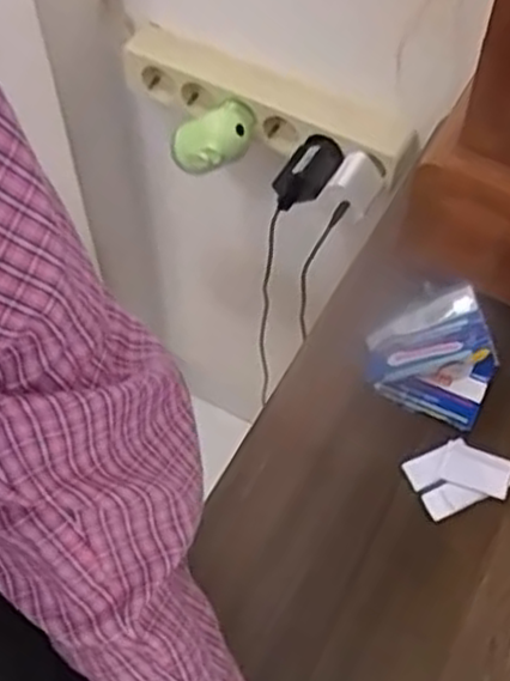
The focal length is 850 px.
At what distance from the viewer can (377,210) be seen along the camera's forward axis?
864 mm

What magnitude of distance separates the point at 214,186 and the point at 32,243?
2.272 feet

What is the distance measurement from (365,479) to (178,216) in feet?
1.909

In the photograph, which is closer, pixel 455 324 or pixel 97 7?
pixel 455 324

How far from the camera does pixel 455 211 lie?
0.561 m

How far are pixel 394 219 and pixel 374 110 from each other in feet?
0.771

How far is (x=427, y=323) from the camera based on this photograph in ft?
1.885

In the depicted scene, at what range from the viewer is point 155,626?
365mm

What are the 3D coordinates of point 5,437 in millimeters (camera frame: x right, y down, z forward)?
(-99, 39, 332)

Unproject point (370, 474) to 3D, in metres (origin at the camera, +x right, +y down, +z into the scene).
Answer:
(0.076, 0.088, 0.549)

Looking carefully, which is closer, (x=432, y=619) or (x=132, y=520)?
(x=132, y=520)

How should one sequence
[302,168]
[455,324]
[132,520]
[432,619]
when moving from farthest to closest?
[302,168]
[455,324]
[432,619]
[132,520]

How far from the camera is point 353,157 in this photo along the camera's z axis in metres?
0.790

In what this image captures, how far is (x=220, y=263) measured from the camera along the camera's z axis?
1.054 m

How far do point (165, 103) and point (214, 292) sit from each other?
0.886 feet

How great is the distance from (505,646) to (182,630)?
0.217 meters

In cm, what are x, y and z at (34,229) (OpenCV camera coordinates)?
(-8.0, -4.0, 31.2)

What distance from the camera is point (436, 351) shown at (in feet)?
1.790

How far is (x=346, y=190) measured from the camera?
0.802m

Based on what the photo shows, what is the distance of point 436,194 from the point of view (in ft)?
1.824

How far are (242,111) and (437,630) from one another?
1.710ft

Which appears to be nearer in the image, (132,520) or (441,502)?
(132,520)

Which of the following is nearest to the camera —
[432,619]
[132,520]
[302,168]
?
[132,520]
